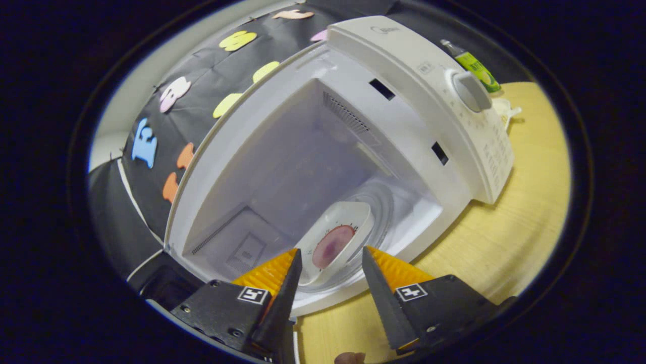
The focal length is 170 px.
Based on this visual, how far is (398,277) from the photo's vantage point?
0.271 ft

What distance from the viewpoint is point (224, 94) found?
17.80 inches

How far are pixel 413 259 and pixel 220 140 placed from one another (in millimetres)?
231

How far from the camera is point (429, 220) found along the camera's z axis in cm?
13.3

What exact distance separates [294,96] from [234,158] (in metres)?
0.070

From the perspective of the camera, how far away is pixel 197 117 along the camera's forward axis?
16.89 inches

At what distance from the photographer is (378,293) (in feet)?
0.257

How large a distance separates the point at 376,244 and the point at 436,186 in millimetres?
97

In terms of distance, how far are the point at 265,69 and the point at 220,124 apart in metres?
0.643

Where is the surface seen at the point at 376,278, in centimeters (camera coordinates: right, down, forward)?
(3.5, 7.2, 8.9)

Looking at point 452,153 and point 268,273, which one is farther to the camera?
point 452,153

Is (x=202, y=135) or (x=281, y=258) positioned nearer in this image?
(x=281, y=258)

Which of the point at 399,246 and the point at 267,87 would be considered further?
the point at 399,246

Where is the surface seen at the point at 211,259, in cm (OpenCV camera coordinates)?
(-16.1, 12.0, 16.5)

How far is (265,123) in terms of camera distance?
10.4 cm

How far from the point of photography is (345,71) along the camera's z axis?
0.306 feet

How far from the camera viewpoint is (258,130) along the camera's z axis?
0.337ft
